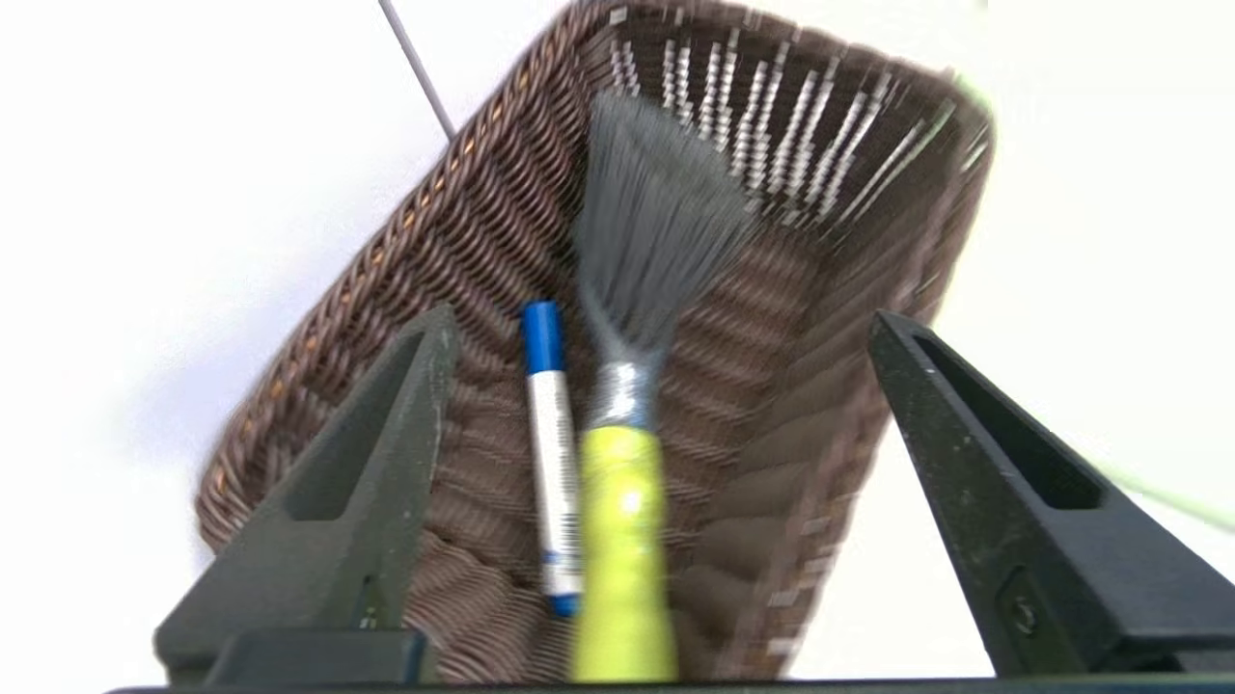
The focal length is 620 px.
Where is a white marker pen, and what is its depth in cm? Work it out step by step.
Position in the image: (555, 453)
Edges: (540, 303), (566, 618)
Apparent span = √((566 - 540)² + (618 - 303)²) = 316 px
True span ≈ 14.5 cm
Depth = focal length × true span / apparent span = 620 × 14.5 / 316 = 28.4 cm
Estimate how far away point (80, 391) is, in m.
0.177
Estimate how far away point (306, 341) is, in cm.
23.0
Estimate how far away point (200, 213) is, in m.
0.188
